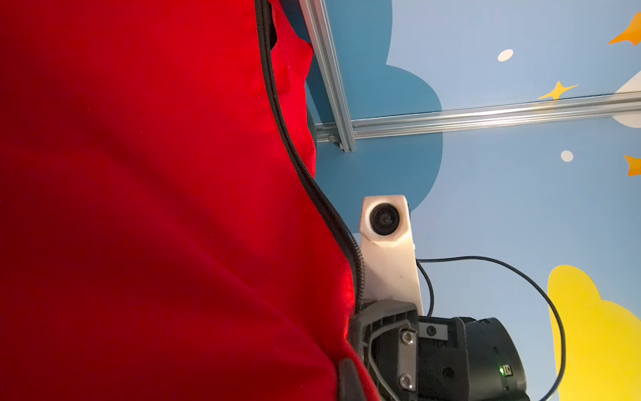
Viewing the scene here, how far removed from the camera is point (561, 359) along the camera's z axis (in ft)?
1.563

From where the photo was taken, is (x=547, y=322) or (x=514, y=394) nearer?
(x=514, y=394)

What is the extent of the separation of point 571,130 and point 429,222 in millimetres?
360

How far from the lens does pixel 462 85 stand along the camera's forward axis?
22.00 inches

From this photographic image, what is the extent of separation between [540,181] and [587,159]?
100 millimetres

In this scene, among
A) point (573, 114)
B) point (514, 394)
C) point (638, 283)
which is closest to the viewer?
point (514, 394)

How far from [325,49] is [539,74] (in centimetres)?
42.5

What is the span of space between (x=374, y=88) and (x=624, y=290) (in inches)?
24.28

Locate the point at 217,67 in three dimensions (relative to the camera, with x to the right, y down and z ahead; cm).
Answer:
(-5.3, -6.5, 14.8)

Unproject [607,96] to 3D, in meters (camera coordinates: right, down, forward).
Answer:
(0.599, -0.202, 0.537)

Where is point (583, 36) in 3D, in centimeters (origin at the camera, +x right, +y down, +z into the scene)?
(43.8, -25.4, 43.6)

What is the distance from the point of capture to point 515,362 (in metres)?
0.187

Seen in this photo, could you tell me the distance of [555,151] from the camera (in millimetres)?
565

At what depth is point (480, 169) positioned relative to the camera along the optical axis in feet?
1.970

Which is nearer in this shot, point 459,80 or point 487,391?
point 487,391

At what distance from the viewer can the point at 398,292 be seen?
0.186 m

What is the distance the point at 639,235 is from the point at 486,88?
0.400m

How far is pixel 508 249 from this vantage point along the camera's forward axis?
545 mm

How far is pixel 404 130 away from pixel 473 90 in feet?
0.535

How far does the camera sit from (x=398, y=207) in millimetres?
186

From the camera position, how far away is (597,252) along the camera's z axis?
50.0cm

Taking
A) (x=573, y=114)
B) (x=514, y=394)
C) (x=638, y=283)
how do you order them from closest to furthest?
1. (x=514, y=394)
2. (x=638, y=283)
3. (x=573, y=114)
